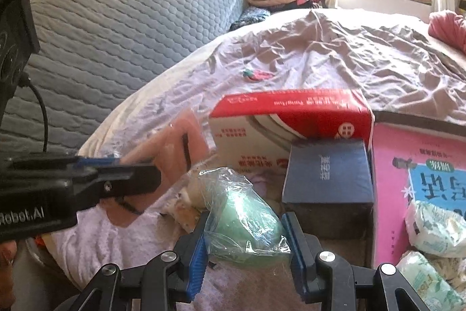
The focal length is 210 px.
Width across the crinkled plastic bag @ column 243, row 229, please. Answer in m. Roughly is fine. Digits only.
0.04
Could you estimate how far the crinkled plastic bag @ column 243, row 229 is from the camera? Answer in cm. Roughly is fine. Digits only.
10
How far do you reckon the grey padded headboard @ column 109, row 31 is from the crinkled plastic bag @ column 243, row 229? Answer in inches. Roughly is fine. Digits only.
30
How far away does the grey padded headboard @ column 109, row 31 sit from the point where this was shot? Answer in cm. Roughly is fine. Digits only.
48
